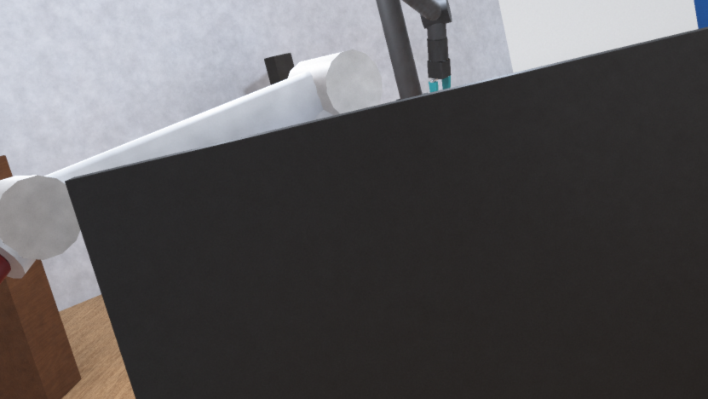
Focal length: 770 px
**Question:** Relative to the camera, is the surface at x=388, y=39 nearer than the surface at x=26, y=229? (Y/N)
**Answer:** N

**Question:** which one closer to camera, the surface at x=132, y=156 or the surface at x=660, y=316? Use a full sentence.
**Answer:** Depth-wise, of the surface at x=132, y=156 and the surface at x=660, y=316, the nearer is the surface at x=660, y=316.

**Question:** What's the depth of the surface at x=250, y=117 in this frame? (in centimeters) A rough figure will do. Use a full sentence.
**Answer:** In this image, the depth of the surface at x=250, y=117 is roughly 108 cm.

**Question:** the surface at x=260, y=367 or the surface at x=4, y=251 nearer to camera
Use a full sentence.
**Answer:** Between the surface at x=260, y=367 and the surface at x=4, y=251, the one more in the foreground is the surface at x=260, y=367.

